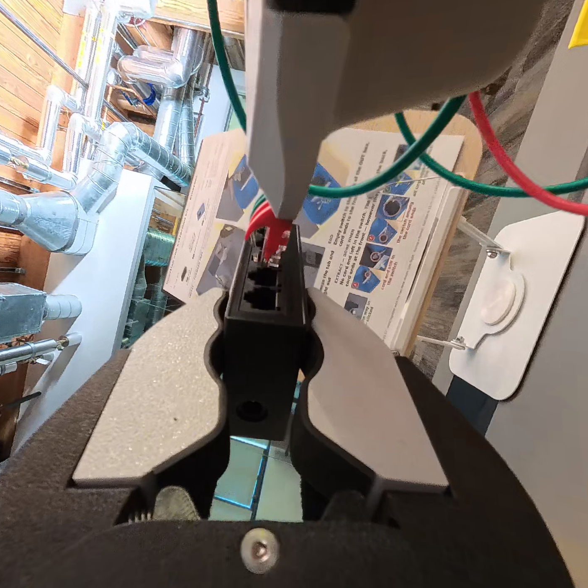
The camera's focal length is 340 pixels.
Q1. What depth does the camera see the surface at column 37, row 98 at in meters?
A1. around 2.66 m

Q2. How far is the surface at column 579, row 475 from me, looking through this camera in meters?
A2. around 0.29 m

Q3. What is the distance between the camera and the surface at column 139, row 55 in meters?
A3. around 3.06 m

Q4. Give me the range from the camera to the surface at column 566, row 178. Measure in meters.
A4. around 0.44 m

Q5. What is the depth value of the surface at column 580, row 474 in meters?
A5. around 0.29 m

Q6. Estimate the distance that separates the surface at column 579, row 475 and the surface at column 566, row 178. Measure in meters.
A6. around 0.33 m

